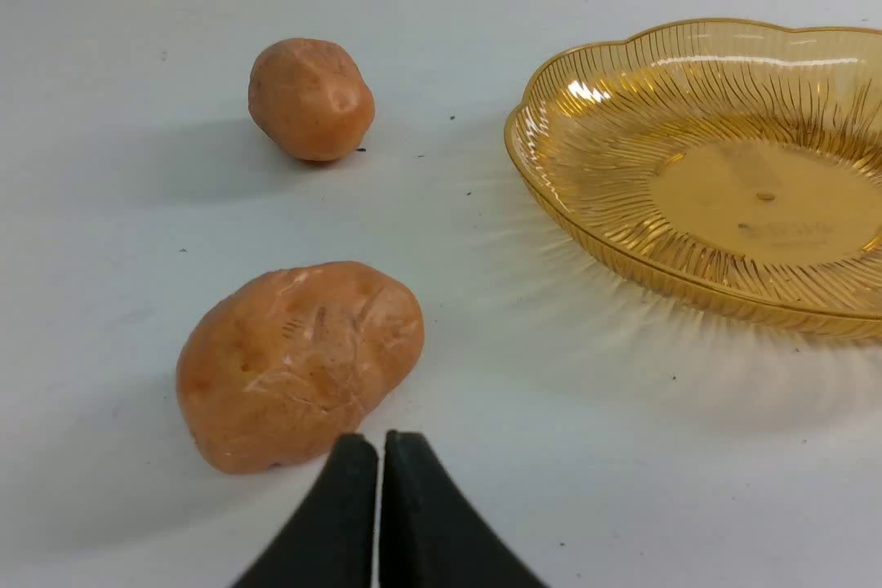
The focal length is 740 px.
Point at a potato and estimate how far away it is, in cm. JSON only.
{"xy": [303, 348], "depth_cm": 23.2}
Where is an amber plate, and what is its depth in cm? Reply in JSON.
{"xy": [695, 129], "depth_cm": 40.6}
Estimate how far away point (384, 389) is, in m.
0.26
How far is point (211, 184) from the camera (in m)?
0.41
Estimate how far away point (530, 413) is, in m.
0.28
